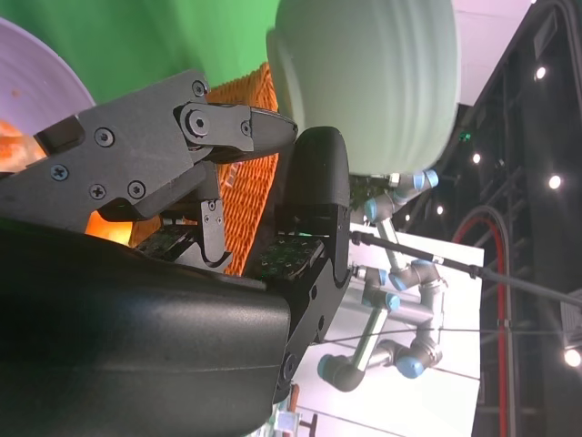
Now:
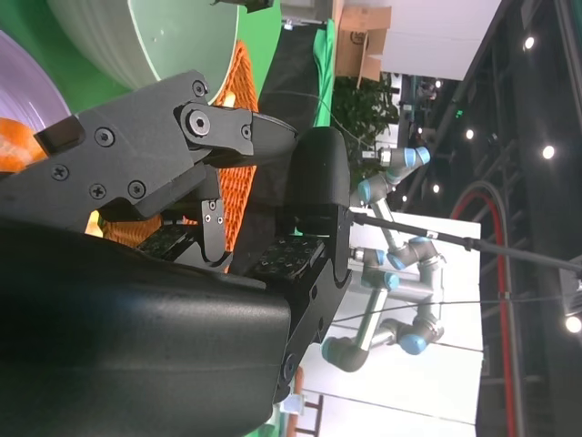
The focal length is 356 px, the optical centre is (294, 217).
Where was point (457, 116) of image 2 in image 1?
[465, 140]
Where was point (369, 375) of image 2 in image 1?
[365, 396]
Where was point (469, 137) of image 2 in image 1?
[476, 161]
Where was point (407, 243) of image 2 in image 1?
[410, 265]
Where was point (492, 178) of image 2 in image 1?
[496, 204]
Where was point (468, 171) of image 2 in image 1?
[473, 195]
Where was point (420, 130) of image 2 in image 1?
hidden
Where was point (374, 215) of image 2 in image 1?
[379, 235]
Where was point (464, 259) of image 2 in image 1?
[466, 285]
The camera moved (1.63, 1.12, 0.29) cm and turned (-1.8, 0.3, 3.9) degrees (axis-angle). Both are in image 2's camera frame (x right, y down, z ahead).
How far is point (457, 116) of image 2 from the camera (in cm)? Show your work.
Match in image 1: (465, 140)
Lens distortion: small
Without the rotation = (465, 140) rotated by (1.8, -0.3, -3.9) degrees = (458, 117)
Disparity in x = 458 - 457 = 1 px, too small to triangulate
Depth by eye ≈ 559.1 cm
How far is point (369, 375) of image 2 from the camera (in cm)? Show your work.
Match in image 1: (365, 396)
Lens distortion: small
Without the rotation = (365, 396) rotated by (1.8, -0.3, -3.9) degrees = (373, 377)
Disparity in x = 373 - 369 = 4 px, too small to triangulate
Depth by eye ≈ 187.5 cm
